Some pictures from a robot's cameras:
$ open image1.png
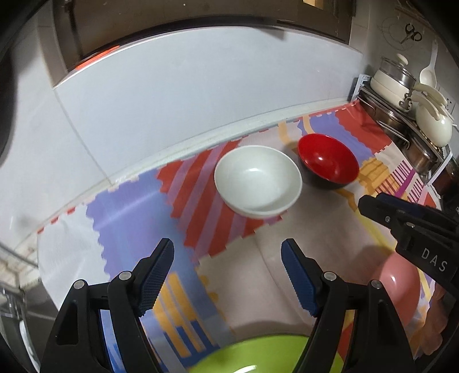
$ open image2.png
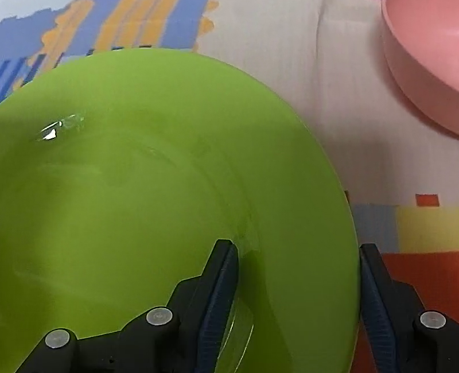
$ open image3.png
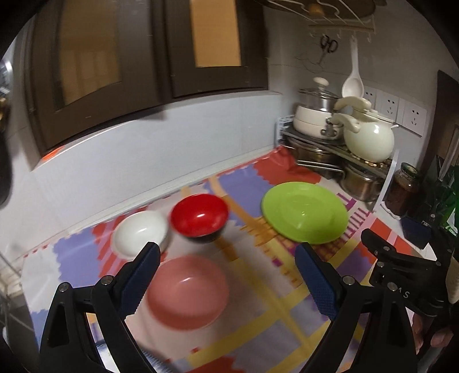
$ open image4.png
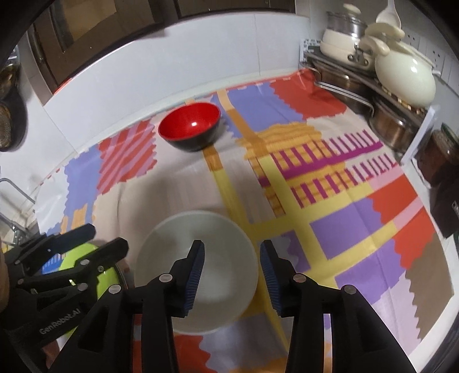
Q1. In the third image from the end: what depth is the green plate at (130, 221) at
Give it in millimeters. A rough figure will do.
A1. 150 mm.

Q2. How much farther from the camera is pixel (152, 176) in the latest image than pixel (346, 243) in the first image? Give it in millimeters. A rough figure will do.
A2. 85 mm.

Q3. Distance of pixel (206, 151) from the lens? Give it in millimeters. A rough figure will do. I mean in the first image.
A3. 316 mm.

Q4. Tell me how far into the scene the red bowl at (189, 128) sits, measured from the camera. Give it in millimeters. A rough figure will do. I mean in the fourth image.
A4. 345 mm.

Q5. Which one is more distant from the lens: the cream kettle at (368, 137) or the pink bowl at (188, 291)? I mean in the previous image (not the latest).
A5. The cream kettle.

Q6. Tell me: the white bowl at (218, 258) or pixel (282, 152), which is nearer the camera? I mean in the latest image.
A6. The white bowl at (218, 258).

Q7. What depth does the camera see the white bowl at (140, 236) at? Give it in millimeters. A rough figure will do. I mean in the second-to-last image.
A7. 359 mm.

